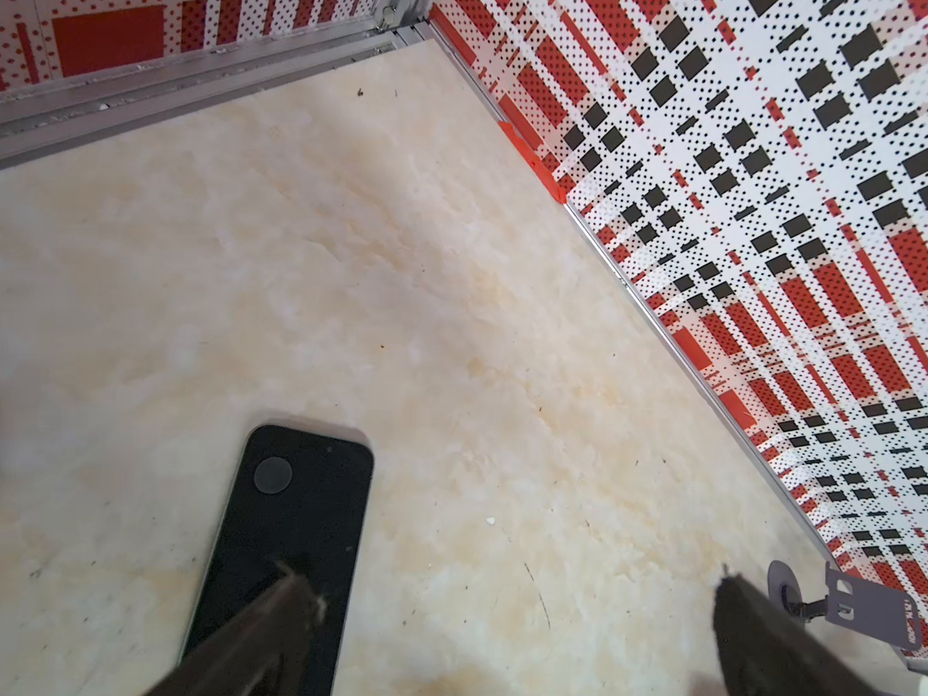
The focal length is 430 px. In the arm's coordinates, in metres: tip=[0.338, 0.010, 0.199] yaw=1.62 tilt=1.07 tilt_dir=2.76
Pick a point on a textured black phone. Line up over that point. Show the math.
Textured black phone: at (296, 505)
Going straight down, the gripper lands at: (292, 596)
Gap right in the picture: about -0.009 m
Gap up in the picture: about 0.042 m
Picture right, in the arm's axes = (cos(yaw), sin(yaw)) = (cos(1.62), sin(1.62)) = (-0.049, 0.999)
Picture up, in the arm's axes = (-sin(yaw), cos(yaw)) = (-0.999, -0.049)
Move = gap right * picture right + gap up * picture up = -0.009 * (-0.049, 0.999) + 0.042 * (-0.999, -0.049) = (-0.042, -0.011) m
Goal = tip + move = (0.338, 0.010) + (-0.042, -0.011) = (0.296, -0.001) m
Distance to move = sqrt((-0.042)^2 + (-0.011)^2) = 0.043 m
Lined up before moving (within 0.02 m)? 0.043 >= 0.02, so no
